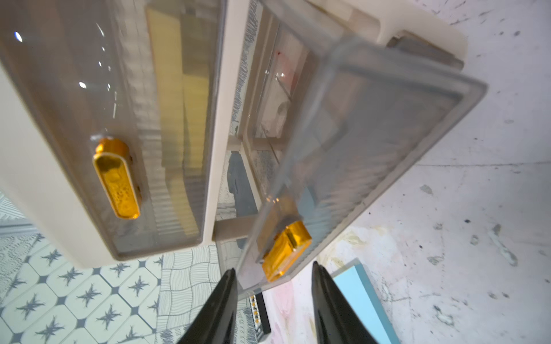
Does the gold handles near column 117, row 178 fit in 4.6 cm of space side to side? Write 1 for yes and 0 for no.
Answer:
1
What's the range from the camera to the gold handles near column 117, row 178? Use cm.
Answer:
The camera is 10.7 cm from the gold handles near column 117, row 178.
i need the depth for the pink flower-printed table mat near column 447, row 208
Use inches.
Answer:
Depth: 5.6 in.
